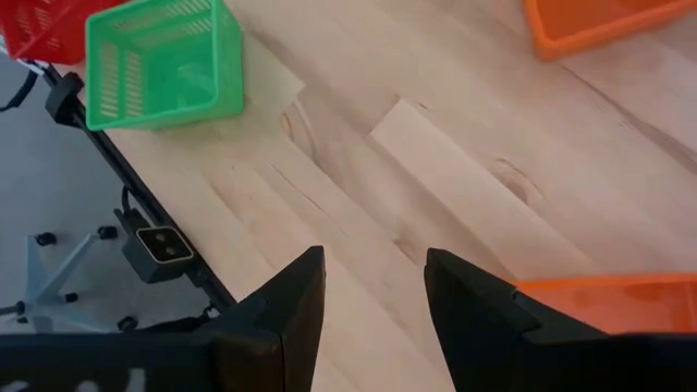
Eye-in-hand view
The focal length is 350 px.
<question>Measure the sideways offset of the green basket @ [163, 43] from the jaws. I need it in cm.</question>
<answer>It comes to 20.3 centimeters left.</answer>
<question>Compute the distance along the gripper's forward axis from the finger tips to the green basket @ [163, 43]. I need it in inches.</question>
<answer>About 12.2 inches along the axis.</answer>
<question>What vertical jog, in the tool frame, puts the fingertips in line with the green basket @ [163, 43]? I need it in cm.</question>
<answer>The gripper should go 8.0 centimeters up.</answer>
